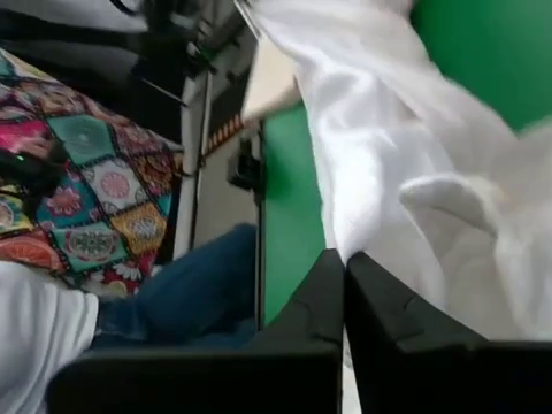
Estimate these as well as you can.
I'd like the distance from the camera to the spot at pixel (437, 319).
6.3cm
Estimate the distance from the camera to the spot at pixel (278, 301).
45.1cm
Which is nearer to the camera, would you say: the spot at pixel (213, 362) or the spot at pixel (322, 263)?
the spot at pixel (213, 362)
What is the true 3D distance from the spot at pixel (213, 362) to the spot at pixel (278, 301)?
43.0cm
Estimate depth: the spot at pixel (271, 328).
6.2cm
Compute the norm of the vector from the spot at pixel (271, 328) to the spot at pixel (179, 173).
274.8cm
